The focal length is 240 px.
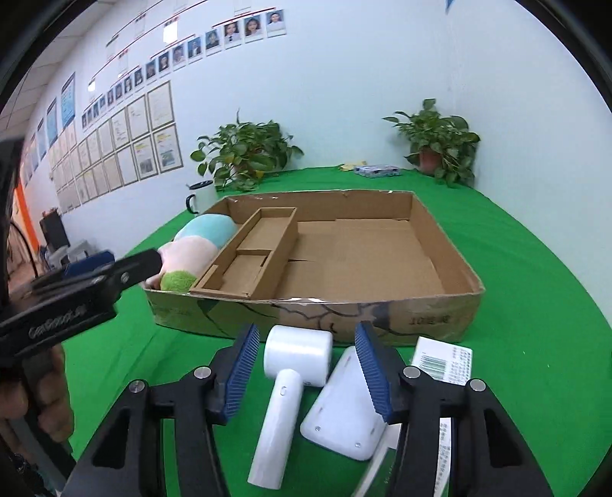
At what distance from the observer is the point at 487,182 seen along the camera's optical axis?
712 millimetres

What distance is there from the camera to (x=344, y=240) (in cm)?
43.3

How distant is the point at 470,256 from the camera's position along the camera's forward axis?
1.229 feet

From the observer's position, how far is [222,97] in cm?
97.3

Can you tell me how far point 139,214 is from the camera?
1454 mm

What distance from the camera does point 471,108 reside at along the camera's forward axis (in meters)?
0.672

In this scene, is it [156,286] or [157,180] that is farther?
[157,180]

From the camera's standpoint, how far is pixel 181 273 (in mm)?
275

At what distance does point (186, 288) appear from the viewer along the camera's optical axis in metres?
0.264

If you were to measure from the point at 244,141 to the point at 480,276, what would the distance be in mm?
976

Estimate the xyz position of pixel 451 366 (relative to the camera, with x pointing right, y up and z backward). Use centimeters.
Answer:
(13.9, -9.8, -18.1)

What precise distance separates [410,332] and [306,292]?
0.149m

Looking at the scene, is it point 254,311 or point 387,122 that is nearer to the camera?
point 254,311

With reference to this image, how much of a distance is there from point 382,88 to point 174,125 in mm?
1172

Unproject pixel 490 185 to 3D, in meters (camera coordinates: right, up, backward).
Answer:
(0.734, 0.318, -0.689)

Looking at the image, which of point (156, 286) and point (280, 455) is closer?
point (280, 455)

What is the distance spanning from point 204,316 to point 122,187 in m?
1.830
